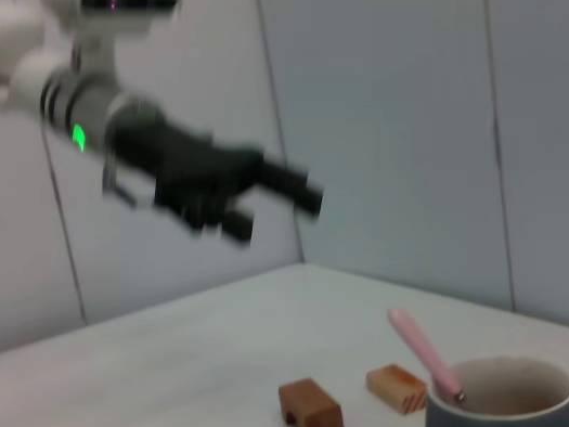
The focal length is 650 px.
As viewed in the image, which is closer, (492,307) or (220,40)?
(492,307)

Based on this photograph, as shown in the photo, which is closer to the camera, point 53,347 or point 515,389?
point 515,389

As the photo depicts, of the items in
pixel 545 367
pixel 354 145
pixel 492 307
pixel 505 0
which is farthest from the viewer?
pixel 354 145

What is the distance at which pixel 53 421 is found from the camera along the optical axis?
60.7cm

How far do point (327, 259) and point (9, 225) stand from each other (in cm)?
43.7

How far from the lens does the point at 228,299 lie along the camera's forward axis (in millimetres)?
908

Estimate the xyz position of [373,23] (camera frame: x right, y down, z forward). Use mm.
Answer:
(104, -221, 768)

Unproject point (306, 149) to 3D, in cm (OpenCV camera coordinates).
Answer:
(3.2, -9.4, 95.4)

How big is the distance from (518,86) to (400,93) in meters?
0.164

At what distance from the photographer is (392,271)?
850 mm

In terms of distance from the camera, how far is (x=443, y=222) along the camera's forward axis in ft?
2.450

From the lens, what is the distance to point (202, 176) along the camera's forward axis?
466mm

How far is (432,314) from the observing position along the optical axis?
2.372 ft

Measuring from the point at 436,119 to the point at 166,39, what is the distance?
0.412m

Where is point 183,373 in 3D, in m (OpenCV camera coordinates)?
(-0.102, 0.162, 0.669)

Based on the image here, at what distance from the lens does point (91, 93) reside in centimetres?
51.6

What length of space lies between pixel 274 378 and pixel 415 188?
0.293 meters

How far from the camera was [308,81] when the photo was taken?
2.984 feet

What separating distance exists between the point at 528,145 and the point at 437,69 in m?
0.135

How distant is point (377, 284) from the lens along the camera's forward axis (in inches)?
34.08

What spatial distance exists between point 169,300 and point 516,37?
1.940ft

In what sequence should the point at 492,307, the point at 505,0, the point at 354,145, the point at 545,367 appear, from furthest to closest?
1. the point at 354,145
2. the point at 492,307
3. the point at 505,0
4. the point at 545,367

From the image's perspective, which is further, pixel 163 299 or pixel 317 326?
pixel 163 299
